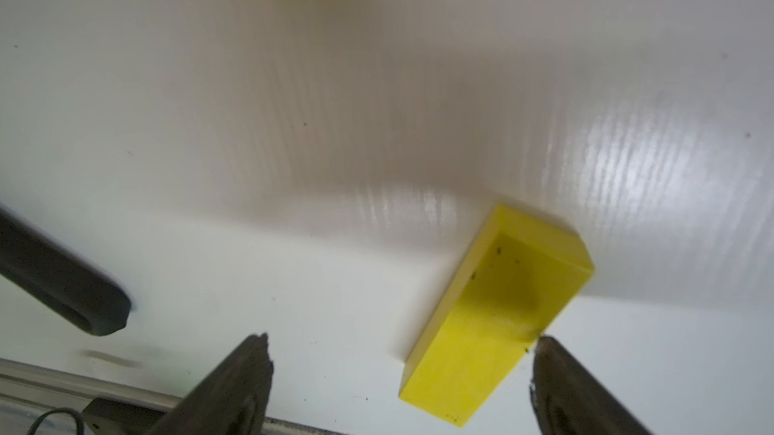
Check the distance from my fingertips to the yellow bar at (x=525, y=268). Use centimetres.

4.3

